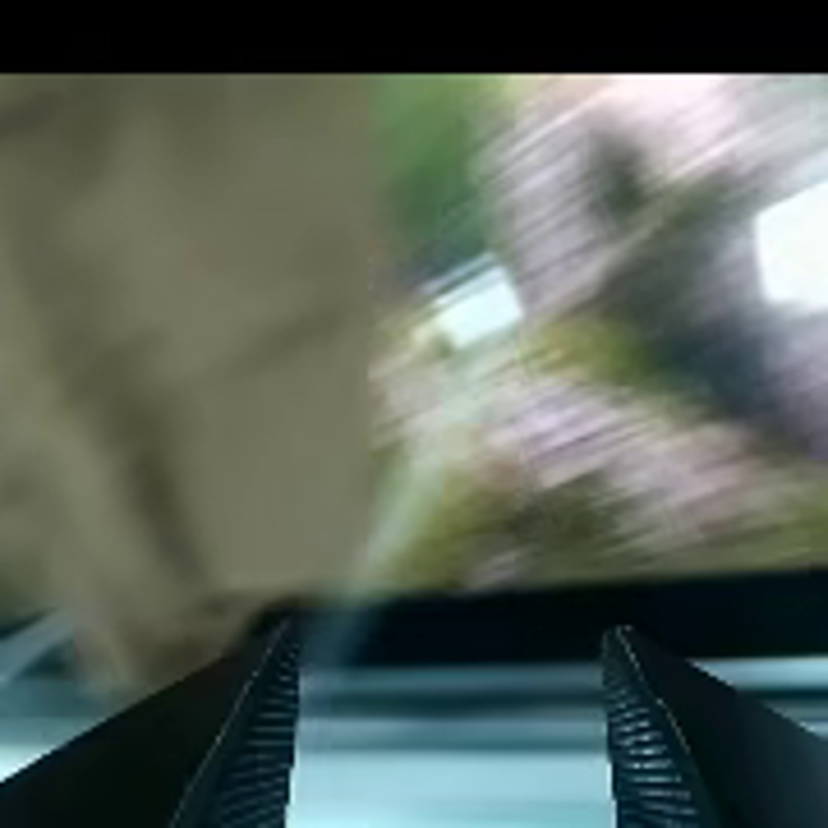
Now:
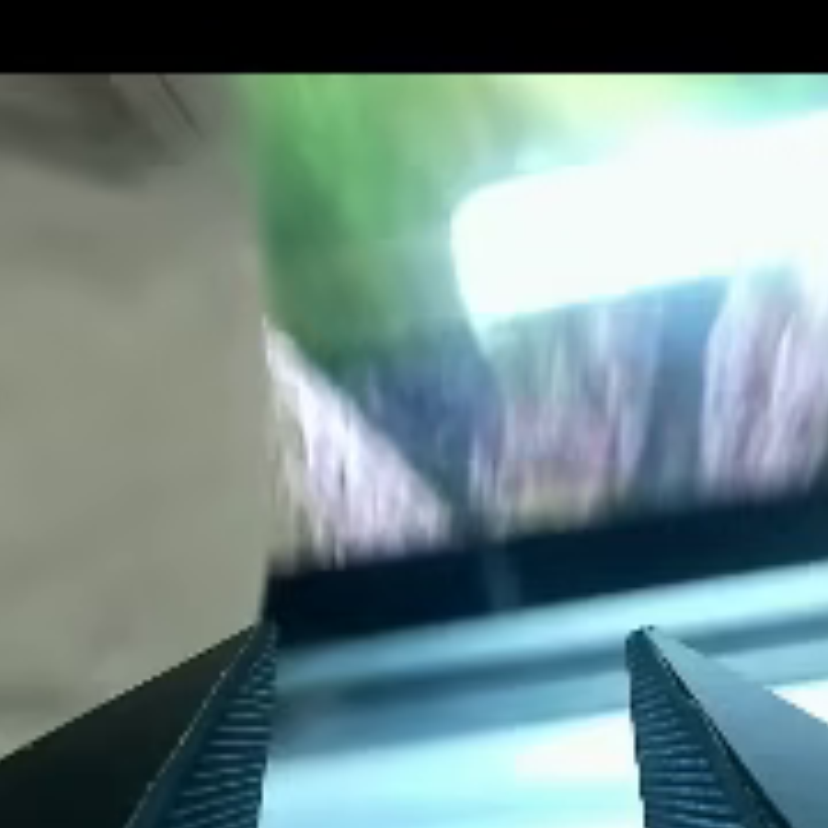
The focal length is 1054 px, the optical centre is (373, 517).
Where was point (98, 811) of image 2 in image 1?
on the gripper
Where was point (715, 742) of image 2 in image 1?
on the gripper
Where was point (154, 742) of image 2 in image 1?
on the gripper
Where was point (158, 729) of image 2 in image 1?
on the gripper
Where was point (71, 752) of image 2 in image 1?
on the gripper
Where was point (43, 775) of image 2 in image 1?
on the gripper
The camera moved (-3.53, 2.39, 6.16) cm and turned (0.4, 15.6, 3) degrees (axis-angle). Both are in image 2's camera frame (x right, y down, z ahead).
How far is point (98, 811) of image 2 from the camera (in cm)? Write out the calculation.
Same point in image 1: it moves with the camera, so can't triangulate
Estimated depth ≈ 11.6 cm
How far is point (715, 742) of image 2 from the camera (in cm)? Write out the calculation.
Same point in image 1: it moves with the camera, so can't triangulate
Estimated depth ≈ 13.5 cm
